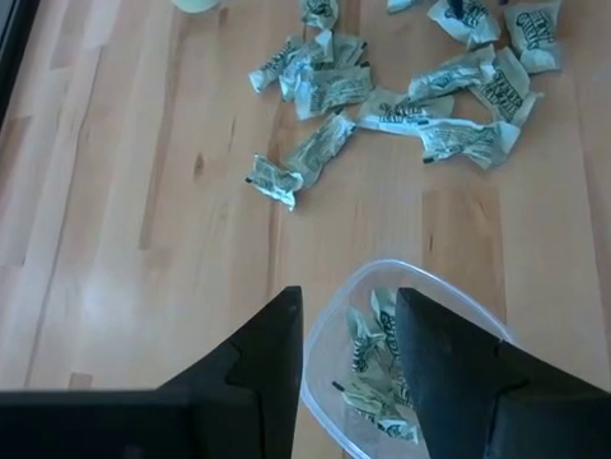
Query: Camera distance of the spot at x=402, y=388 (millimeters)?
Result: 222 mm
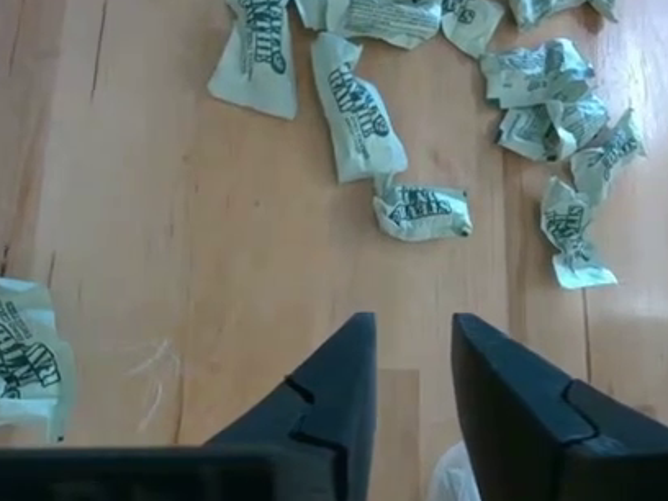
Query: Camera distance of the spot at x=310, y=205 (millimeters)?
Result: 202 mm
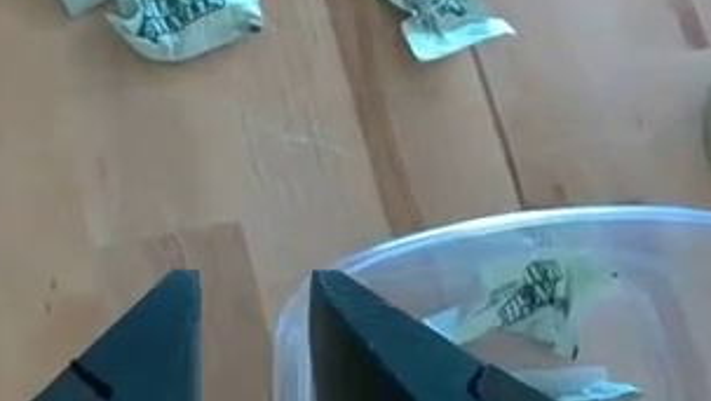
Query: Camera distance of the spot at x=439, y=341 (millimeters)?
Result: 88 mm
